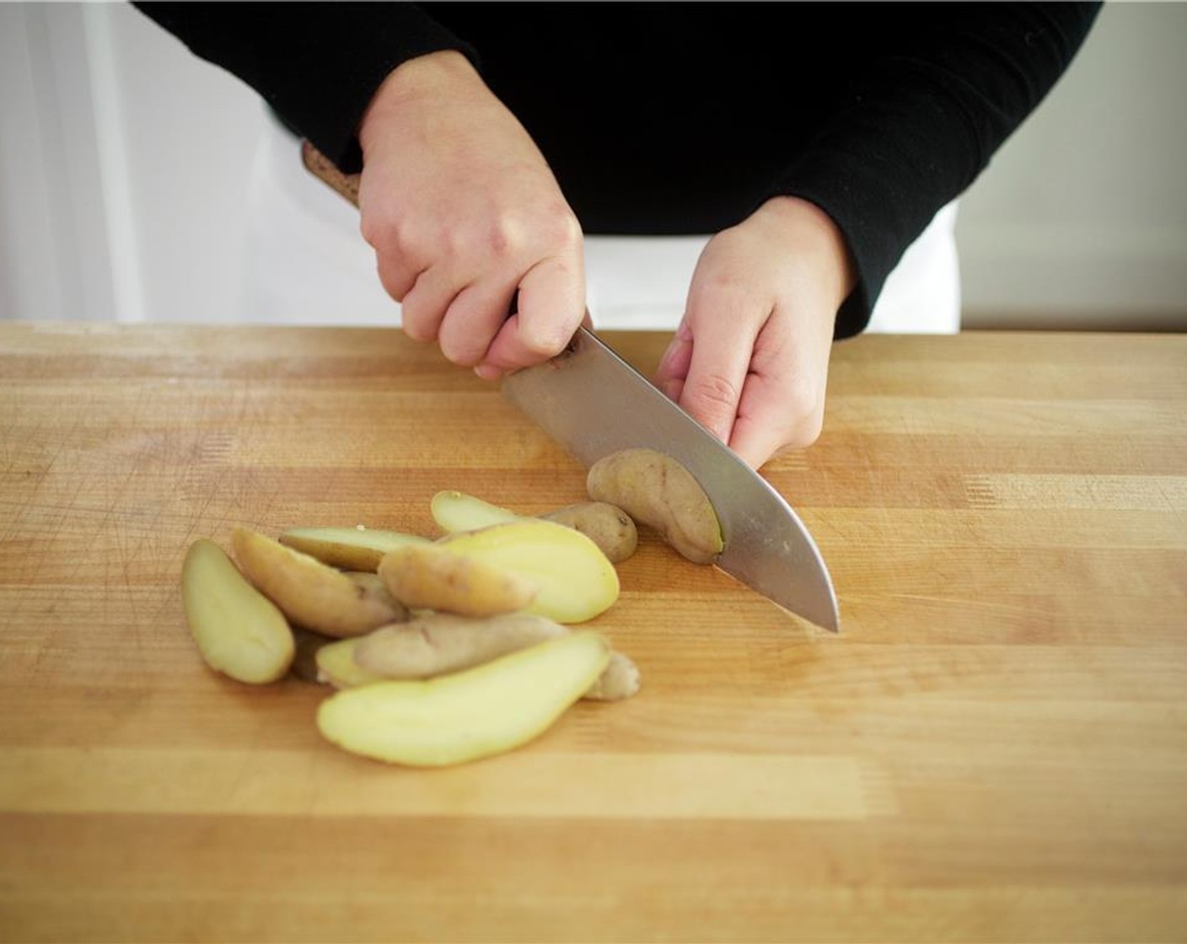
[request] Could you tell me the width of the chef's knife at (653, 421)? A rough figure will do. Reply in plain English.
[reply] Around 45mm across.
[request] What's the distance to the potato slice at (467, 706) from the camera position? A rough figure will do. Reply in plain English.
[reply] That's 658mm.
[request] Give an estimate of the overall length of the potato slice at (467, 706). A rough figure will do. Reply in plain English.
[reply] Somewhere around 98mm.
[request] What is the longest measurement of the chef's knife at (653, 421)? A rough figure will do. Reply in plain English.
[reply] Estimated 289mm.
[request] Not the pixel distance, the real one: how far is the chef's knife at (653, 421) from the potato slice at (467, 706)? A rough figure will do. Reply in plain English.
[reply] About 177mm, straight-line.
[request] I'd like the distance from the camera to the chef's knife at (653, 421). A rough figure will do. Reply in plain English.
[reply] 786mm, roughly.
